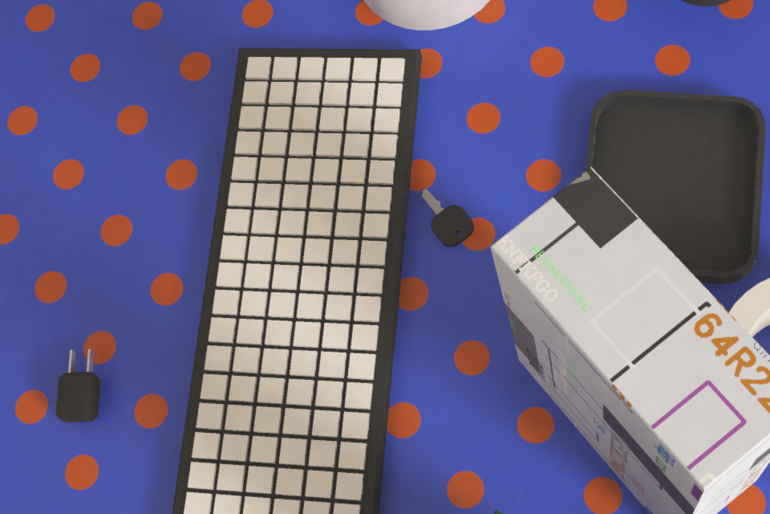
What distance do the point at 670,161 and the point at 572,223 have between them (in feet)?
0.842

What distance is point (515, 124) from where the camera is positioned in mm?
864

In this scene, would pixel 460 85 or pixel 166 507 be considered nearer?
pixel 166 507

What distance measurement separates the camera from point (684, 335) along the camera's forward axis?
0.576 m

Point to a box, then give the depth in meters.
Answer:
(636, 351), 0.577 meters

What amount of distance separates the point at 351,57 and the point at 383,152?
7.9 centimetres

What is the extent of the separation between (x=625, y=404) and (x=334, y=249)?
0.995ft

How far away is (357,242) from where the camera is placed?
0.836 metres

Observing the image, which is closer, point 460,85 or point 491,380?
point 491,380

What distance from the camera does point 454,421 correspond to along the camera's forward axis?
2.640ft

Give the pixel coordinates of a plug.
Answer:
[79, 393]

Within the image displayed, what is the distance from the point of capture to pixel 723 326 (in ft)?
1.886

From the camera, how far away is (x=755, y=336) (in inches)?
31.16

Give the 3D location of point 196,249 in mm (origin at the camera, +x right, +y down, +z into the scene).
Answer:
(-129, -5, 872)

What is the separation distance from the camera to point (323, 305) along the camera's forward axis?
2.720ft

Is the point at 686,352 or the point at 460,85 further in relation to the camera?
the point at 460,85

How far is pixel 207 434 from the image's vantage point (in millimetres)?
810

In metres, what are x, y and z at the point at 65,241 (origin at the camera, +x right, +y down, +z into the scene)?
(-0.223, -0.011, 0.890)

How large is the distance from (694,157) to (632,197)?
0.049 meters
